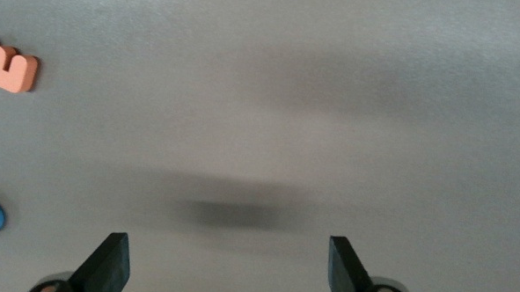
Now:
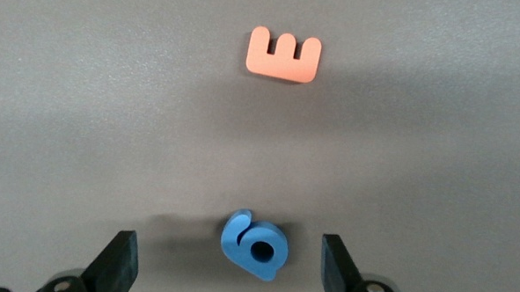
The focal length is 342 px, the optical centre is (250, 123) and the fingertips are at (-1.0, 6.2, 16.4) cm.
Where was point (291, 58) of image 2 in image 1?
[1, 69]
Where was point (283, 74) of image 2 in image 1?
out of view
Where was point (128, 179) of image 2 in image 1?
out of view
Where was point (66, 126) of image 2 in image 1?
out of view
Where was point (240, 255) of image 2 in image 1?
out of view
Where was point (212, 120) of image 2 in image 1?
out of view
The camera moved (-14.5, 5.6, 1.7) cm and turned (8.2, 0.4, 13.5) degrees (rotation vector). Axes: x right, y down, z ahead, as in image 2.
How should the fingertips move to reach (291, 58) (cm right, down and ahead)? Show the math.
Same point in image 1: (1, 69)
Lens distortion: small
Corrected for the turn = (1, 69) rotated by (-8.2, -0.4, -13.5) degrees = (-3, 178)
Parallax in x = -3 − 291 = -294 px
Pixels from centre = -3 − 250 = -253 px
Depth = (focal length × move right − pixels from centre × move ahead) / parallax = (342 × (-14.5) − (-253) × 1.7) / (-294) = (-4959 − (-430.1)) / (-294) = -4528.9 / (-294) = 15.4 cm
Right of the camera = (x − centre x) × depth / focal length = (291 − 250) × 15.4 / 342 = 1.8 cm
Down from the camera = (y − centre y) × depth / focal length = (58 − 123) × 15.4 / 342 = -2.9 cm
Offset = (right, down, depth) − fingertips = (1.8, -2.9, 15.4) − (-1.0, 6.2, 16.4) = (2.8, -9.1, -1.0) cm
Between the fingers? no
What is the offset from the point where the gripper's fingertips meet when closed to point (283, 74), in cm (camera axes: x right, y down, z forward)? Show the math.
Same point in image 1: out of view, so can't triangulate
Estimated depth ≈ 15.4 cm
Right of the camera = (x − centre x) × depth / focal length = (283 − 250) × 15.4 / 342 = 1.5 cm
Down from the camera = (y − centre y) × depth / focal length = (74 − 123) × 15.4 / 342 = -2.2 cm
Offset = (right, down, depth) − fingertips = (1.5, -2.2, 15.4) − (-1.0, 6.2, 16.4) = (2.5, -8.4, -1.0) cm
Between the fingers? no
